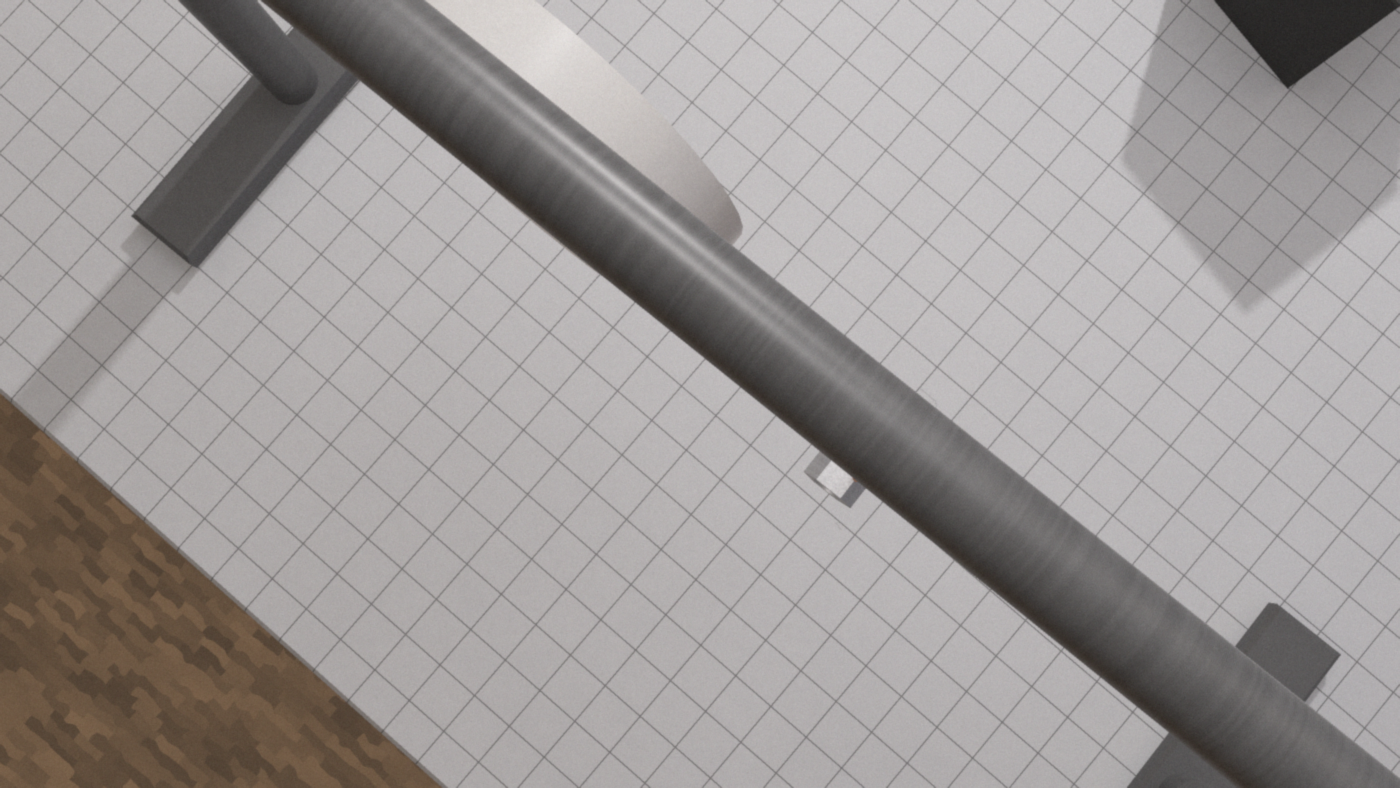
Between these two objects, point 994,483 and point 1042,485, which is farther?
point 1042,485

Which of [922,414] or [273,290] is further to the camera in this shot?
[273,290]

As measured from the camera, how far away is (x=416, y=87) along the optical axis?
0.242m

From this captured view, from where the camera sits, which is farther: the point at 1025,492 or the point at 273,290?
the point at 273,290

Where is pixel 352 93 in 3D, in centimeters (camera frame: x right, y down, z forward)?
(-13.8, -11.9, 54.7)

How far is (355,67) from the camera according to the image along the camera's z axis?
0.809ft

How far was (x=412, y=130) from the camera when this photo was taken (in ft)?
1.790

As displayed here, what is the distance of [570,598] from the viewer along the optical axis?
0.529 m

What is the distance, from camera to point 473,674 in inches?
20.72

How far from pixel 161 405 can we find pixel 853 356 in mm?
379

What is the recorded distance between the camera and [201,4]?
43.0 cm

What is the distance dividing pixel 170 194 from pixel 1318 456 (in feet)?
1.491

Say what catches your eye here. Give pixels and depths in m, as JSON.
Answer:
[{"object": "nut", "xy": [834, 480], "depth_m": 0.339}]

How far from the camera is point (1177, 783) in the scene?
1.640ft

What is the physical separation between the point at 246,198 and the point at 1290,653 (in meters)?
0.432

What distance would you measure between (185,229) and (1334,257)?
0.446 meters

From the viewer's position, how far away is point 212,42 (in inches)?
21.61

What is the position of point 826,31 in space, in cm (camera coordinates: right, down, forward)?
(5.0, -14.4, 54.9)
